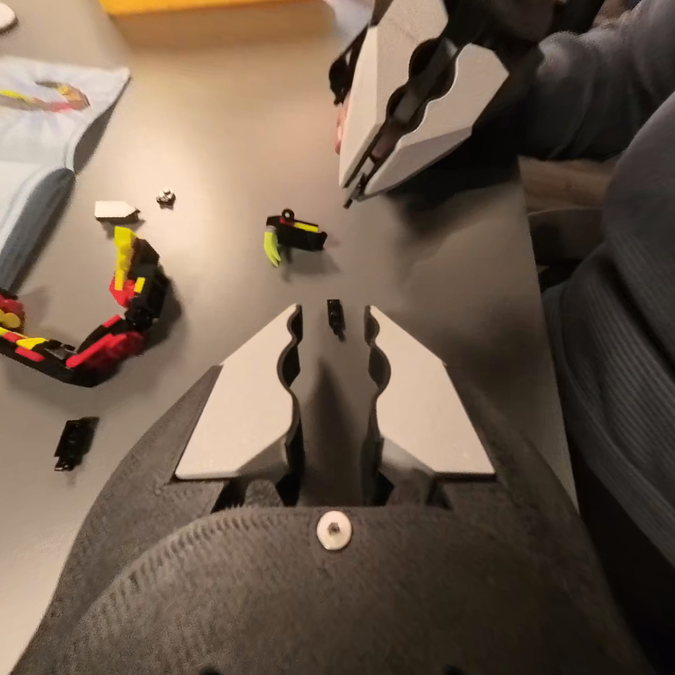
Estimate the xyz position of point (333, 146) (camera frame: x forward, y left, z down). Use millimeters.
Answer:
(245, 3, -165)

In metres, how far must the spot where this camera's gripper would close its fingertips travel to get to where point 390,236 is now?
0.09

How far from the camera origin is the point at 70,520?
12.2 cm

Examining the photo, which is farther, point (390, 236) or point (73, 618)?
point (390, 236)

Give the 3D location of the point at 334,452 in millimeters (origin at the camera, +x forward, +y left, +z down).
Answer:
(145, 2, 59)

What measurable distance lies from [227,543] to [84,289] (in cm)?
18.5

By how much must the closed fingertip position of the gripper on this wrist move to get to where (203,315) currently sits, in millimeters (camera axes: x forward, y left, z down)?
(15, 80, 2)

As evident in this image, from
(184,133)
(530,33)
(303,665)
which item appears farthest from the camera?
(184,133)

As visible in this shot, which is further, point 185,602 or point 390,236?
point 390,236

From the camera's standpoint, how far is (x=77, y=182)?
198 mm

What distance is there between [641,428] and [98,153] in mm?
408

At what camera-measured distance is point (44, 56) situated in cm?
25.2

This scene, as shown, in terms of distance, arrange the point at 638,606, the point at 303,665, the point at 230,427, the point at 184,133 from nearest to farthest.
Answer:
the point at 303,665, the point at 230,427, the point at 638,606, the point at 184,133

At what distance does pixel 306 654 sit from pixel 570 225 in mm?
452

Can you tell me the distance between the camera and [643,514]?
16.8 centimetres

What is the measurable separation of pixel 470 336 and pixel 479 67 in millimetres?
137

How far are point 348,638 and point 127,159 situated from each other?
29.3 cm

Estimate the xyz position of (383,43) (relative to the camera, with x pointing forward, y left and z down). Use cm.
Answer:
(11.8, -1.9, -12.2)

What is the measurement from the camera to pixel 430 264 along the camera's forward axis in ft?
0.67

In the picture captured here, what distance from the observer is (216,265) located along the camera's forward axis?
0.599 ft

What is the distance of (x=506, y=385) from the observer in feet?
0.56

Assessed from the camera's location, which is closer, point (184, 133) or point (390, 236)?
point (390, 236)

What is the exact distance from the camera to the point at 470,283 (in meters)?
0.20

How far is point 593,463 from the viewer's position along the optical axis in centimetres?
19.0

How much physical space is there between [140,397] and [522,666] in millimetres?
166

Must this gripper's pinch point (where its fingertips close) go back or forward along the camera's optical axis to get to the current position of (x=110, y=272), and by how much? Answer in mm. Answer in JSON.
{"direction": "forward", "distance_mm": 20}

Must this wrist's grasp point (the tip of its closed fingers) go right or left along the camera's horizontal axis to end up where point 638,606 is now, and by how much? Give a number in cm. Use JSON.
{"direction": "right", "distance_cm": 18.6}
